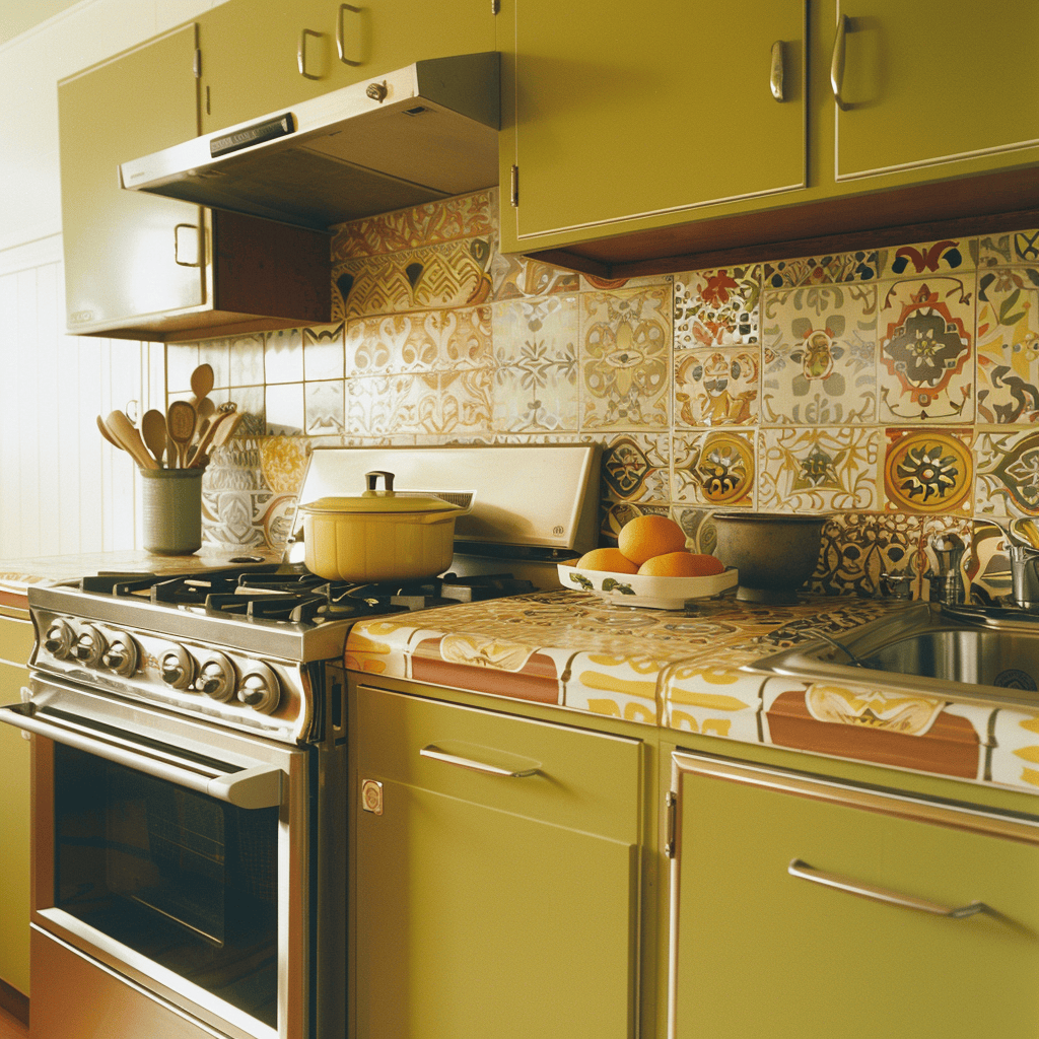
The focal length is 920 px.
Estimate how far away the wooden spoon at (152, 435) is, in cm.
231.8
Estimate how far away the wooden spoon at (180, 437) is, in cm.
232.8
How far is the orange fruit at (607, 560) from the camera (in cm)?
142.0
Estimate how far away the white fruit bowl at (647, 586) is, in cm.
136.4
